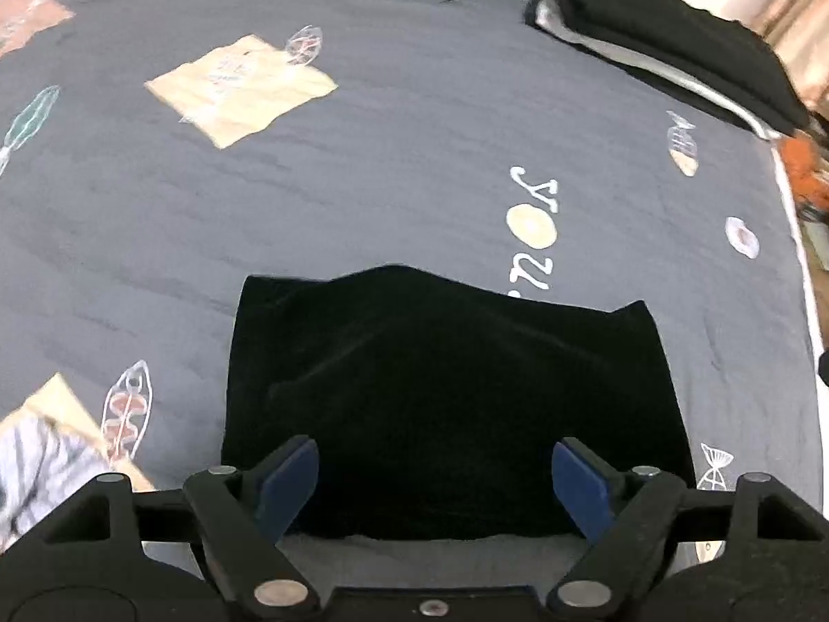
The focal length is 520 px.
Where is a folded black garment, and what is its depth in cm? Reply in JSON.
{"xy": [448, 403], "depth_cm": 41.5}
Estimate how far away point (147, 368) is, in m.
0.42
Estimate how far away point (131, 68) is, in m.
0.56
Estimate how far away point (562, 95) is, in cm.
71.6
